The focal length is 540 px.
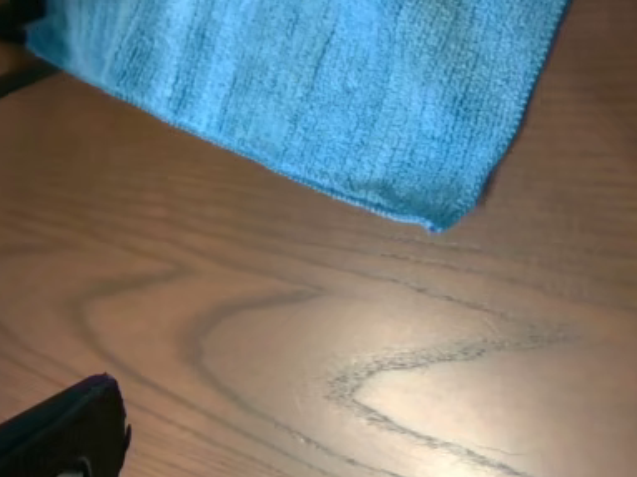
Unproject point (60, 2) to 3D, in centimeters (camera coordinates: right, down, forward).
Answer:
(-15.2, -14.1, 33.2)

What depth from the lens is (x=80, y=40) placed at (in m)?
0.33

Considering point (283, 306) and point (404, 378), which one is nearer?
point (404, 378)

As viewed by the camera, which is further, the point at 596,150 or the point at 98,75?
the point at 98,75

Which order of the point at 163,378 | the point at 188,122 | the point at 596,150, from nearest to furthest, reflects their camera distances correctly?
the point at 596,150, the point at 188,122, the point at 163,378

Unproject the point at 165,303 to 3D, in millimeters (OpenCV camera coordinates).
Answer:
(-85, 37, 318)

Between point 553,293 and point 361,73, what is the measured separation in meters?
0.13

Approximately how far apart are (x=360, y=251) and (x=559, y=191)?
0.304ft

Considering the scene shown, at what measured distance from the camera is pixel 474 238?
223 millimetres

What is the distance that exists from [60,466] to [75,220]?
293 millimetres

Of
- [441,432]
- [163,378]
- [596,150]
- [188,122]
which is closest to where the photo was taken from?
[596,150]

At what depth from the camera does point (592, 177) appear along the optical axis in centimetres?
19.7

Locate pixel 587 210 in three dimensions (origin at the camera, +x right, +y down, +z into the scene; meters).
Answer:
(0.105, -0.011, 0.199)

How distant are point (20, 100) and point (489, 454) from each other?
0.36 m

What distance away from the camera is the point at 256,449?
29.1 centimetres

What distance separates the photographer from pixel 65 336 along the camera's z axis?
0.36 metres

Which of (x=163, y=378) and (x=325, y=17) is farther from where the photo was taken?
(x=163, y=378)

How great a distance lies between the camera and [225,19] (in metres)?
0.28

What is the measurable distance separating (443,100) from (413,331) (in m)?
0.10

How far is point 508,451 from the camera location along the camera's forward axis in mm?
222

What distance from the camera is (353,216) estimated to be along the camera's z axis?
0.829 ft

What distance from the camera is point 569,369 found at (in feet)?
0.68

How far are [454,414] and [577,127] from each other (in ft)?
0.43
